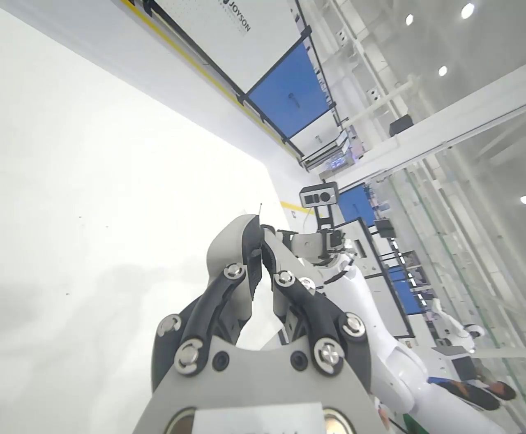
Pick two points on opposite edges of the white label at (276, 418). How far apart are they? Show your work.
True size ≈ 3.2 cm
Edge pixels: (194, 418), (323, 418)
Apparent size = 323 - 194 = 129 px
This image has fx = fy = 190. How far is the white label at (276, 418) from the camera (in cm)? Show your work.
Depth = focal length × true size / apparent size = 190 × 3.2 / 129 = 4.7 cm
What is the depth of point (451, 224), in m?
3.410
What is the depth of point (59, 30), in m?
0.911
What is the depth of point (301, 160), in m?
3.835
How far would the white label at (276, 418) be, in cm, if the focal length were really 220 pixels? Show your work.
Depth = focal length × true size / apparent size = 220 × 3.2 / 129 = 5.5 cm
